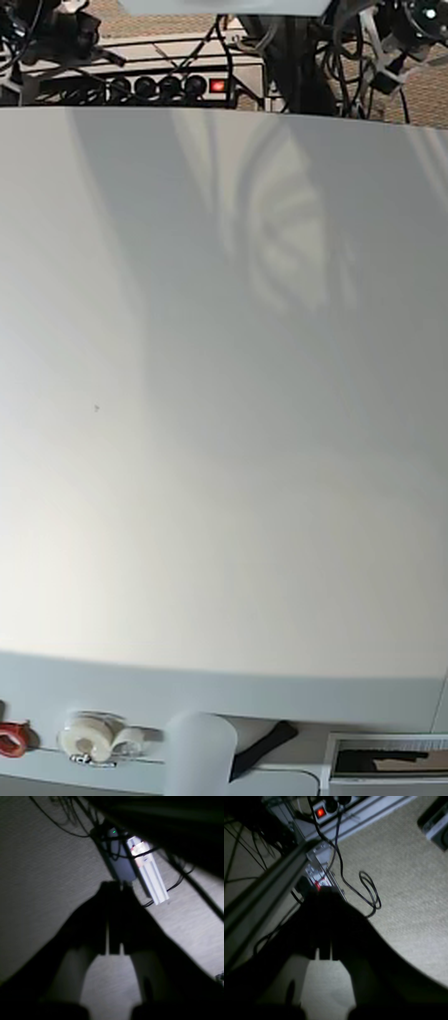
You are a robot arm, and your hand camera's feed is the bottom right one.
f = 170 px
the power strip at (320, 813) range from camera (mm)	518
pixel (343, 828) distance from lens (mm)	520
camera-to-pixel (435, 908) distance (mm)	694
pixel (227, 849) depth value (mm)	692
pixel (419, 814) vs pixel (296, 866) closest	pixel (296, 866)
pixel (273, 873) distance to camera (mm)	361
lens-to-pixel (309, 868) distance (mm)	590
